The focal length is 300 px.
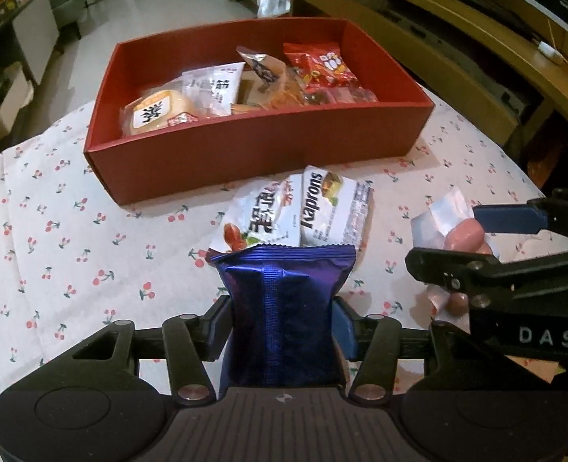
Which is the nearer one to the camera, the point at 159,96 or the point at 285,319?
the point at 285,319

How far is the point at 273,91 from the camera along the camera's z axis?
23.5cm

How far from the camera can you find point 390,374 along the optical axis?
6.5 centimetres

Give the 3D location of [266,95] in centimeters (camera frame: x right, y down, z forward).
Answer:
(-1.5, -11.7, 23.6)

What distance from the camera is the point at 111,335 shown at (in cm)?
8.2

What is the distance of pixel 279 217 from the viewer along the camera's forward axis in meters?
0.21

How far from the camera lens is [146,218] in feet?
0.73

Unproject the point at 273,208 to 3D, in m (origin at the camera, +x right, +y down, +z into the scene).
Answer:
(-0.008, -0.016, 0.215)

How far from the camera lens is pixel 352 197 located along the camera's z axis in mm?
227

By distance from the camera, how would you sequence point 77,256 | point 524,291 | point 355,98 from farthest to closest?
point 355,98, point 77,256, point 524,291

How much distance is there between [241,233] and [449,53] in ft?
1.42

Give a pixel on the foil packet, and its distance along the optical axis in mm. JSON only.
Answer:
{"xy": [285, 309], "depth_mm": 139}

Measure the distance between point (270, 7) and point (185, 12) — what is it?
2.233 ft

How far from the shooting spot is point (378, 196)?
0.824 ft

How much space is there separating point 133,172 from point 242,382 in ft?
0.54

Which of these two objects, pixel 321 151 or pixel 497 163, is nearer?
pixel 321 151

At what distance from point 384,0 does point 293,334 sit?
0.57m

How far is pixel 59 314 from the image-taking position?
0.580ft
